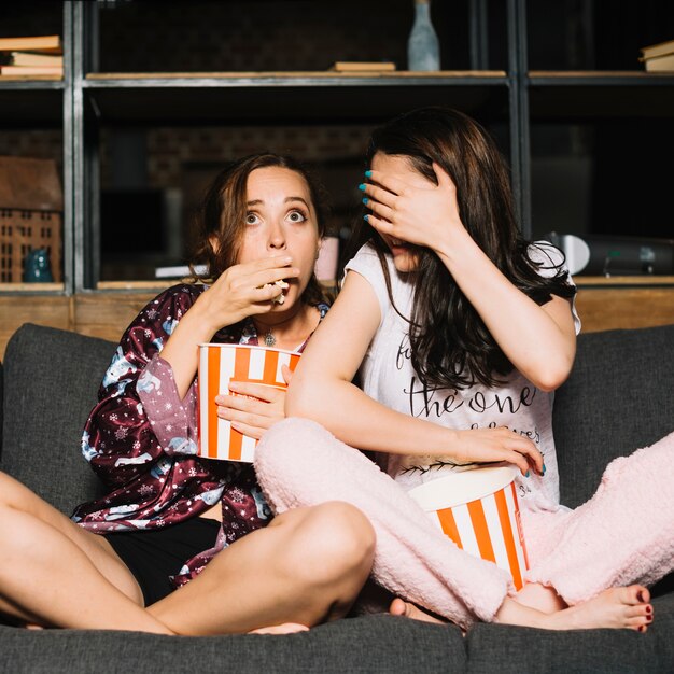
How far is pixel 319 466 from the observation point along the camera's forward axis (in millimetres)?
1130

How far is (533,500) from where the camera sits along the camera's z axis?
4.56 ft

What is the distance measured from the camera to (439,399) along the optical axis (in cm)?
142

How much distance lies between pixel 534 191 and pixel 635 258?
2.20 metres

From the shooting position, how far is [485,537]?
45.6 inches

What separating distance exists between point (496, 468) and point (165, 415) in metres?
0.54

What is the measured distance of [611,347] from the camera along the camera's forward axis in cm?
175

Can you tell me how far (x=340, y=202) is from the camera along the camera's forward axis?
534 cm

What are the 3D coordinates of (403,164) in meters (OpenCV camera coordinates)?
(0.11, -0.29, 1.38)

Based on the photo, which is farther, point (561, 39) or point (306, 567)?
point (561, 39)

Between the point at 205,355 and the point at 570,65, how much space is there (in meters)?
5.37

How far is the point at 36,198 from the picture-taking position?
2.12m

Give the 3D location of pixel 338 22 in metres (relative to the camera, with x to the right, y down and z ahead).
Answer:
(0.01, -2.15, 5.66)

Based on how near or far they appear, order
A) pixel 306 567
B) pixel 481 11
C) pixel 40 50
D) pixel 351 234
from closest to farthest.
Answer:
pixel 306 567, pixel 351 234, pixel 40 50, pixel 481 11

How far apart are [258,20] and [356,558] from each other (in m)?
5.17

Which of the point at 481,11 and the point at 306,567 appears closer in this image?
the point at 306,567

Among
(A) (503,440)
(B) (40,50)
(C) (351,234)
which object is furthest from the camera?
(B) (40,50)

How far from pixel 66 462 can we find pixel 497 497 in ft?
2.99

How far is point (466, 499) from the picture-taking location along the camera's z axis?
1153 millimetres

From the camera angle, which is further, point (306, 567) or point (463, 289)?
point (463, 289)

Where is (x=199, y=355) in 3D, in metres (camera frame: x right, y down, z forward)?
(-0.21, 0.03, 1.28)

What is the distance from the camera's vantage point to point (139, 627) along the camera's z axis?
1.09 m

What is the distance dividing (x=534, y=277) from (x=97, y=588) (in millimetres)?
837
